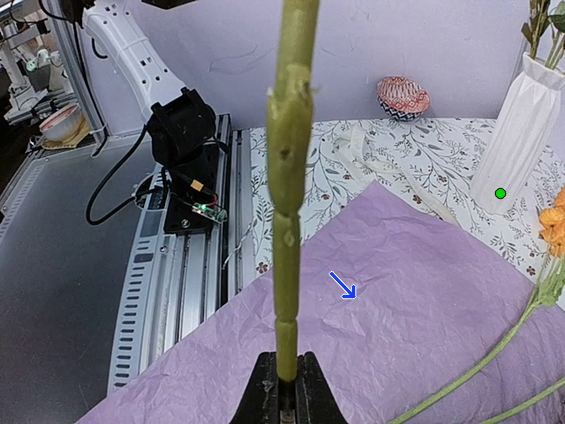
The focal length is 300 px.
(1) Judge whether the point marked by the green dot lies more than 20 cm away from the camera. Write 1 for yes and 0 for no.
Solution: 1
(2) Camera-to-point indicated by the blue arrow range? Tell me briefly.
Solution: Depth: 32.1 cm.
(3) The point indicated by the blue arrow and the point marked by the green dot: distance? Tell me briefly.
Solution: Looks like 27.2 cm.
